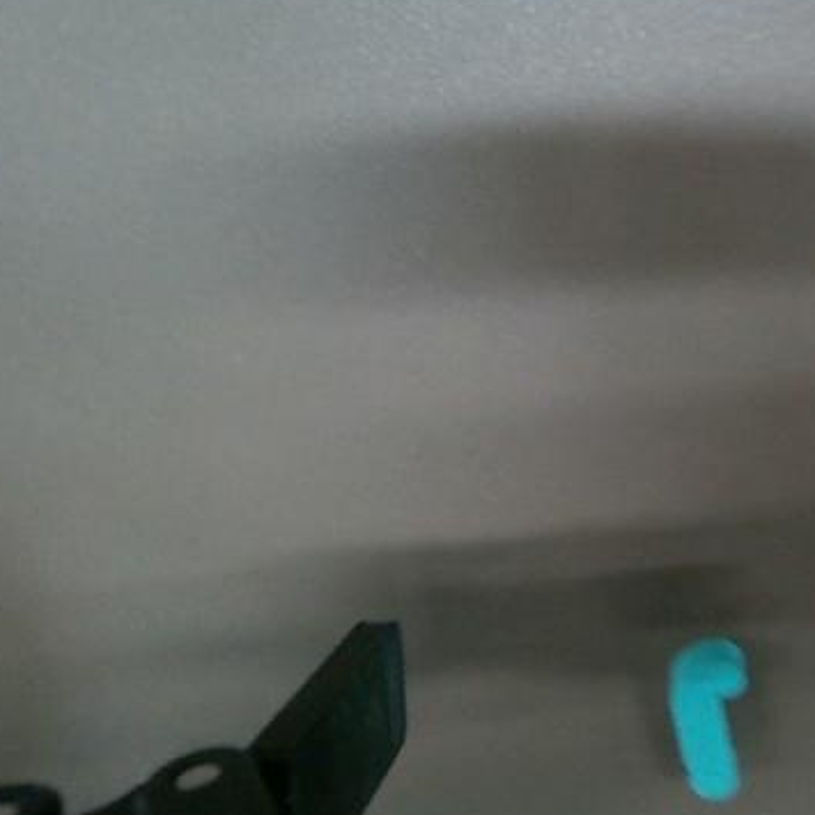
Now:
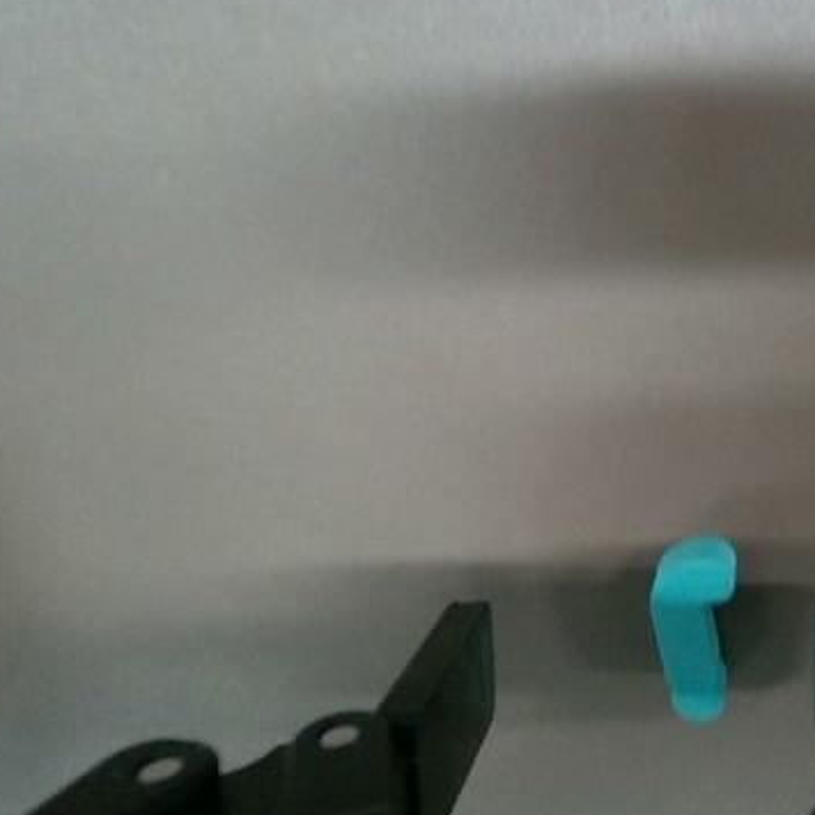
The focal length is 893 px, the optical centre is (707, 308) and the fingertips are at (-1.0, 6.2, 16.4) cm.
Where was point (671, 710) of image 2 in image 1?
[690, 787]
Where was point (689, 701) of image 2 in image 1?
[707, 781]
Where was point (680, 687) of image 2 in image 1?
[697, 769]
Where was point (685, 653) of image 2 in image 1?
[701, 737]
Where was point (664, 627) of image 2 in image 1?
[680, 712]
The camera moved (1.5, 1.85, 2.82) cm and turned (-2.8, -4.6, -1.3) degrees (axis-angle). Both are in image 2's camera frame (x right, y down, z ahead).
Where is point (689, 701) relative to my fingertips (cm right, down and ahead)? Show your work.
Match in image 1: (707, 781)
Lens distortion: small
Corrected for the turn = (707, 781) rotated by (2.8, 4.6, 1.3) degrees = (768, 728)
Parallax in x = 768 - 689 = 79 px
Pixels from centre = 768 - 707 = 61 px
Depth = (focal length × move right - pixels from centre × move ahead) / parallax = (893 × 1.5 - 61 × 2.82) / 79 = (1339.5 - 172.02) / 79 = 1167.48 / 79 = 14.8 cm
Right of the camera = (x - centre x) × depth / focal length = (689 - 707) × 14.8 / 893 = -0.3 cm
Down from the camera = (y - centre y) × depth / focal length = (701 - 308) × 14.8 / 893 = 6.5 cm
Offset = (right, down, depth) - fingertips = (-0.3, 6.5, 14.8) - (-1.0, 6.2, 16.4) = (0.7, 0.3, -1.6) cm
Would the fingertips close on that exact spot? yes
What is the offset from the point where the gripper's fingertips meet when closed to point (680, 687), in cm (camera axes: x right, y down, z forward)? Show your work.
Match in image 1: (697, 769)
Lens distortion: small
Corrected for the turn = (697, 769) rotated by (2.8, 4.6, 1.3) degrees = (758, 716)
Parallax in x = 758 - 680 = 78 px
Pixels from centre = 758 - 707 = 51 px
Depth = (focal length × move right - pixels from centre × move ahead) / parallax = (893 × 1.5 - 51 × 2.82) / 78 = (1339.5 - 143.82) / 78 = 1195.68 / 78 = 15.3 cm
Right of the camera = (x - centre x) × depth / focal length = (680 - 707) × 15.3 / 893 = -0.5 cm
Down from the camera = (y - centre y) × depth / focal length = (687 - 308) × 15.3 / 893 = 6.5 cm
Offset = (right, down, depth) - fingertips = (-0.5, 6.5, 15.3) - (-1.0, 6.2, 16.4) = (0.5, 0.3, -1.1) cm
Would the fingertips close on that exact spot? yes
